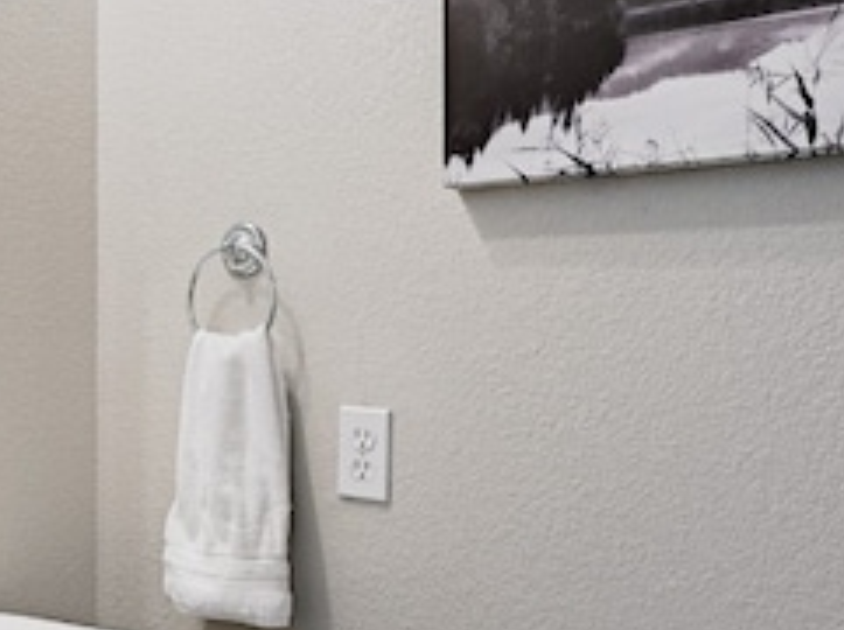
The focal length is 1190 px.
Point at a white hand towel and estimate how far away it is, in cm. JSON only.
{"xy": [232, 484], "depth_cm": 125.6}
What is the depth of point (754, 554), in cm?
102.3
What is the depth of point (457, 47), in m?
1.143
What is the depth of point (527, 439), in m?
1.131
